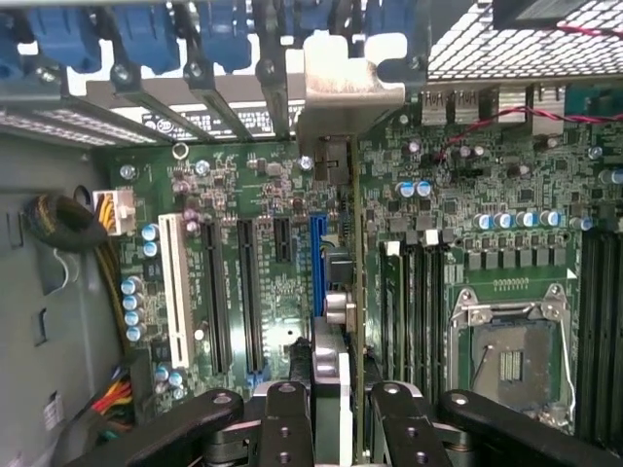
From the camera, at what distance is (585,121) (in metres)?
0.213

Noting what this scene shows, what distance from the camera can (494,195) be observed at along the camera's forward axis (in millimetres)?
224

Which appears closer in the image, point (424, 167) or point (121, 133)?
point (121, 133)

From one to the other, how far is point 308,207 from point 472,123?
10.0cm

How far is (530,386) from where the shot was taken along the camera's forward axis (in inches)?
9.33

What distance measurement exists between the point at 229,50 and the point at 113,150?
0.468 ft

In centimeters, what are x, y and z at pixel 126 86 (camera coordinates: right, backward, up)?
(-5.2, -10.7, 4.3)

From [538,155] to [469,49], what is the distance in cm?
11.4

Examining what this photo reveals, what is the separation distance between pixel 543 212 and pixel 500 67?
4.00 inches

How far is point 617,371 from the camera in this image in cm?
23.9

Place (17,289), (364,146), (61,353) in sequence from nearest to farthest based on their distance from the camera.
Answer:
(17,289), (61,353), (364,146)

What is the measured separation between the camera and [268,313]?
0.225 metres

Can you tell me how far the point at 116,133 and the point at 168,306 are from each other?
94 mm

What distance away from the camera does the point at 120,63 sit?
10.4 centimetres

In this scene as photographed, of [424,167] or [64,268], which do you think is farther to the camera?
[424,167]

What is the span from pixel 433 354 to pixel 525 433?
0.152 m

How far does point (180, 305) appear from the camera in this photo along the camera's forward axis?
210mm

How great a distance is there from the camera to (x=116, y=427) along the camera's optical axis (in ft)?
0.627

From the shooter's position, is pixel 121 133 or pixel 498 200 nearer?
pixel 121 133

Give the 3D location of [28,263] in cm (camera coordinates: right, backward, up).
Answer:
(-11.7, -15.8, -1.1)

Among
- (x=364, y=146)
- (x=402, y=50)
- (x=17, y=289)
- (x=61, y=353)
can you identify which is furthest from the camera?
(x=364, y=146)

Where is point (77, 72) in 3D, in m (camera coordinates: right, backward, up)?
(-0.061, -0.100, 0.044)

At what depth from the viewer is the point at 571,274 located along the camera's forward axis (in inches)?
9.13
